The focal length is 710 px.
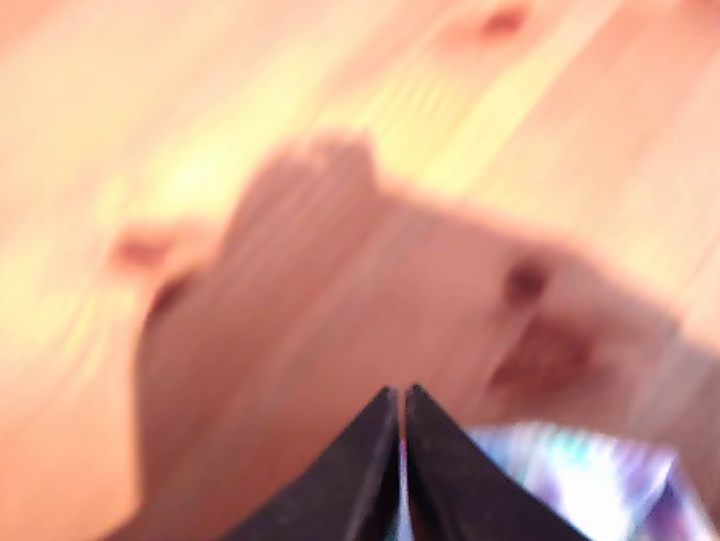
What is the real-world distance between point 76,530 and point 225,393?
5.2 cm

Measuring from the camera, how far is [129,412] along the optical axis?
0.676ft

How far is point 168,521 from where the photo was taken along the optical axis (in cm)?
20.0

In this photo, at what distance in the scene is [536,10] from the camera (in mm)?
287

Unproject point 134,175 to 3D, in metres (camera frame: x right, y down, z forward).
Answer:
(-0.071, -0.030, 0.226)

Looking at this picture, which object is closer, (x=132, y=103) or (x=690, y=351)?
(x=132, y=103)

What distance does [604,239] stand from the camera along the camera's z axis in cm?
26.3

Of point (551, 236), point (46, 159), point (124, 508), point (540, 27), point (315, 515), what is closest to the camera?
point (315, 515)

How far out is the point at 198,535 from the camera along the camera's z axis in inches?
7.91

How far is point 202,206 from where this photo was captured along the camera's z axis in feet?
0.750

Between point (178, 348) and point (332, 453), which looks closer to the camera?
point (332, 453)

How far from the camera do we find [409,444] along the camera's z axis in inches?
4.32

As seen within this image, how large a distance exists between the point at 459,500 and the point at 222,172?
16.7 cm

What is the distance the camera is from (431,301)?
0.239m

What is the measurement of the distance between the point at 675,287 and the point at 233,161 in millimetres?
168

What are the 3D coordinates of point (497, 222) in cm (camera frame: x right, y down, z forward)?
(4.9, -1.7, 25.4)

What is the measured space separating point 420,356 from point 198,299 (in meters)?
0.073

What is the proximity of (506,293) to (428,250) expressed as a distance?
0.031 m

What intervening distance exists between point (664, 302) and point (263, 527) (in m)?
0.217

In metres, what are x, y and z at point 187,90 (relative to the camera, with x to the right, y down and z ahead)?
(-0.057, -0.060, 0.239)

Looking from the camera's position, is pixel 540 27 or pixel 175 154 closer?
pixel 175 154

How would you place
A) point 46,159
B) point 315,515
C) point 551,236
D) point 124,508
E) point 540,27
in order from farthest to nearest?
point 540,27 → point 551,236 → point 46,159 → point 124,508 → point 315,515

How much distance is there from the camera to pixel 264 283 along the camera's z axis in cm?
22.6
